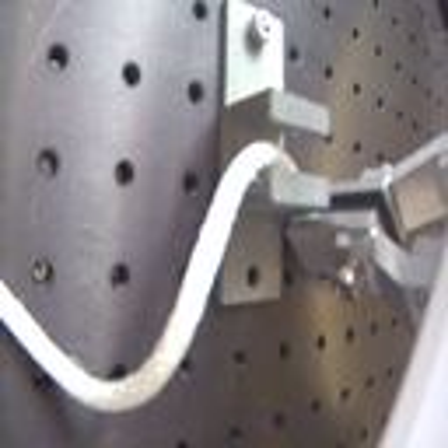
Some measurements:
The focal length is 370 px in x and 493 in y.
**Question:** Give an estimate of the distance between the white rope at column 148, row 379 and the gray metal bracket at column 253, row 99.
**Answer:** 74 mm

